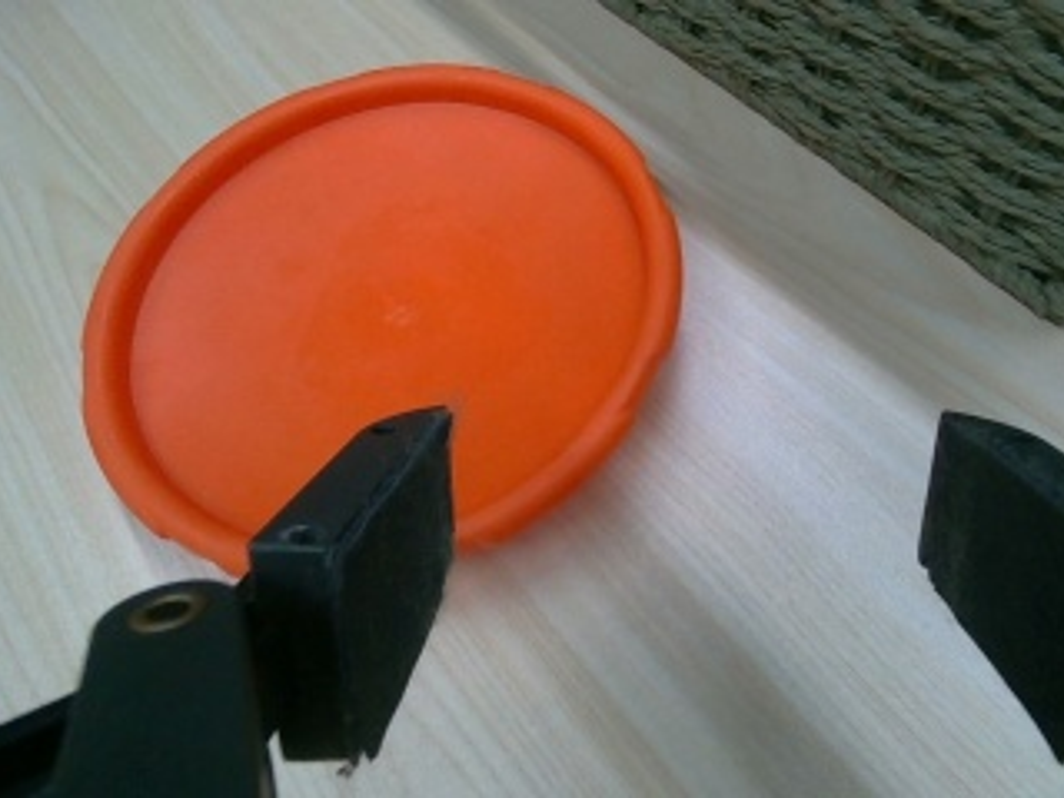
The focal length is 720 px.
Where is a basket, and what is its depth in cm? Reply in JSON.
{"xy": [1045, 124], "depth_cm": 15.3}
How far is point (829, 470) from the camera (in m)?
0.17
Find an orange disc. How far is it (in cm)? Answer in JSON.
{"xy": [400, 254], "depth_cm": 19.9}
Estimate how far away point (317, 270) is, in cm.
19.6
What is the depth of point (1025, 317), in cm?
18.6
